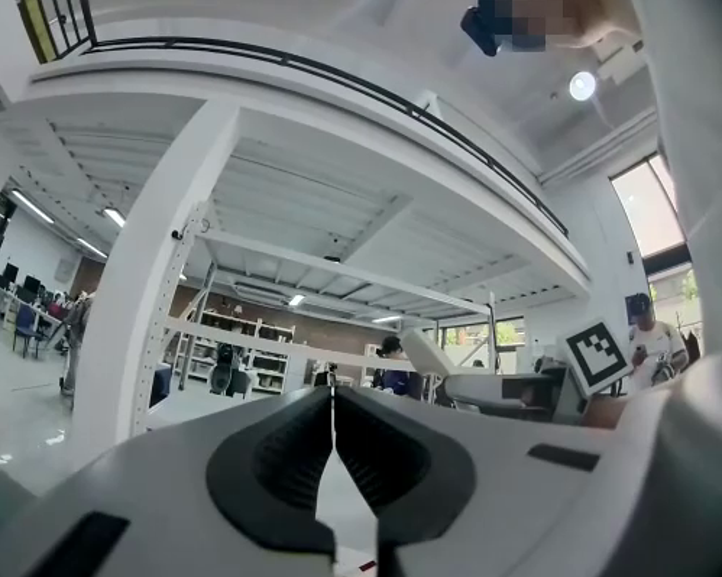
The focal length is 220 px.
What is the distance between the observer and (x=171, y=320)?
0.683m

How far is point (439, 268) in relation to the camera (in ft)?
11.247

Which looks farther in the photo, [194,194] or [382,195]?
[382,195]

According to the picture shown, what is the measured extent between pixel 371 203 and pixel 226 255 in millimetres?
1531

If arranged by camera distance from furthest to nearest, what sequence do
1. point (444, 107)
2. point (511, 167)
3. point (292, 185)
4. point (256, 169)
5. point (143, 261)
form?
point (511, 167), point (444, 107), point (292, 185), point (256, 169), point (143, 261)

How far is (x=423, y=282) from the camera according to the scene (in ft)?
13.438

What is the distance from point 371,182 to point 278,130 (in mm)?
969

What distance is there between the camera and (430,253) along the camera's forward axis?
3.022 m

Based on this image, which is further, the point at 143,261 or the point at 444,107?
the point at 444,107

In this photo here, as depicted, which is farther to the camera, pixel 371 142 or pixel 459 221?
pixel 459 221

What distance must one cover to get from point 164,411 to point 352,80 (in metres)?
2.984

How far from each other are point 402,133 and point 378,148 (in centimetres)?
29.8

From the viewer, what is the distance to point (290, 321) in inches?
205.39

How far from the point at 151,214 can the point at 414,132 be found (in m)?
1.647

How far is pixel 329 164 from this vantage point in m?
1.678

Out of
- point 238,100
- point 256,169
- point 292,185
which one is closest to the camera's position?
point 238,100

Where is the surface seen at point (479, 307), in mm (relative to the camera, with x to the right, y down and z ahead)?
(843, 135, 1485)

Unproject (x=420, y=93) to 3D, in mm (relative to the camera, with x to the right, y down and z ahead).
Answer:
(1097, -3247, 2907)

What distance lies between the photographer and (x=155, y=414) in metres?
0.608

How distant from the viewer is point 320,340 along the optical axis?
540.7cm

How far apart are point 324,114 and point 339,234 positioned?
1.668 m

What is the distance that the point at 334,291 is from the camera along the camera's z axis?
5.024 feet

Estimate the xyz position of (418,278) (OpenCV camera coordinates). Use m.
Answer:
(1.040, -0.179, 3.906)
